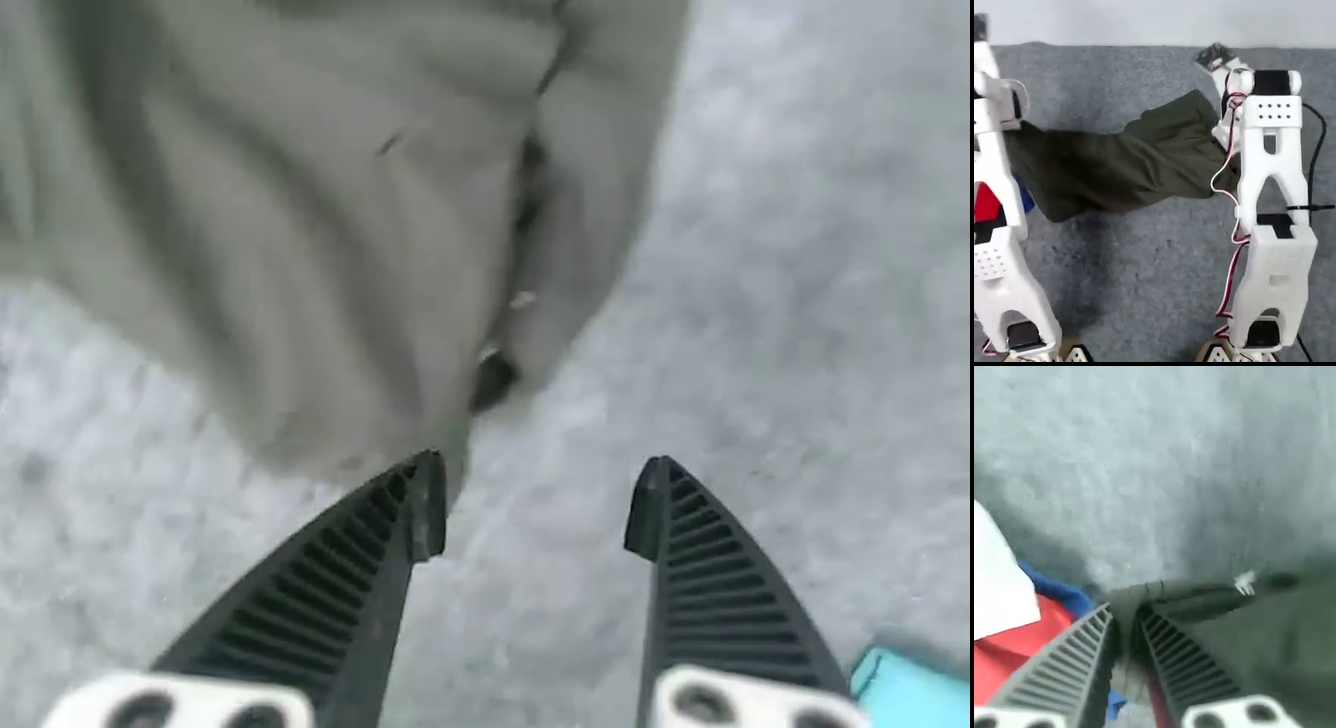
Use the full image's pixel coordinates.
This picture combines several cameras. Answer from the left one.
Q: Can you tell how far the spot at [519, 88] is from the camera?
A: 188 millimetres.
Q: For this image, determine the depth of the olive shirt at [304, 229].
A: 194 millimetres.
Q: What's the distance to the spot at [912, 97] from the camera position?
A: 197 millimetres.
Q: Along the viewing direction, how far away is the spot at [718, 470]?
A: 227 millimetres.
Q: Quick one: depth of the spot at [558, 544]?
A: 230 millimetres.
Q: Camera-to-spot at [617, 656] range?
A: 246 millimetres.
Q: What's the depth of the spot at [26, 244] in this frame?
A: 189 millimetres.
